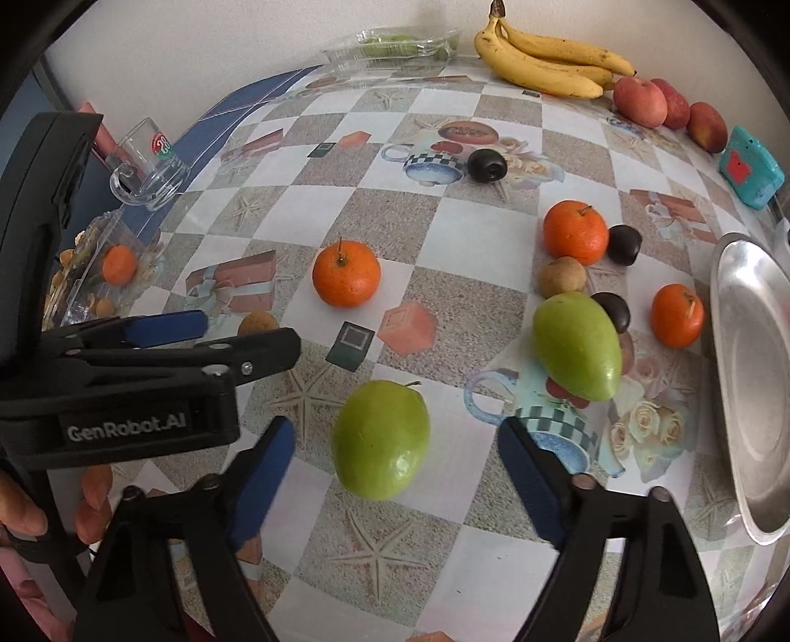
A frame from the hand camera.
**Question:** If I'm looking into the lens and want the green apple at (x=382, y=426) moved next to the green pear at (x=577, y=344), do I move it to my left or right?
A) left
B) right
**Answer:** A)

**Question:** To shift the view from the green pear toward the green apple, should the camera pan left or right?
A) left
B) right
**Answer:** A)

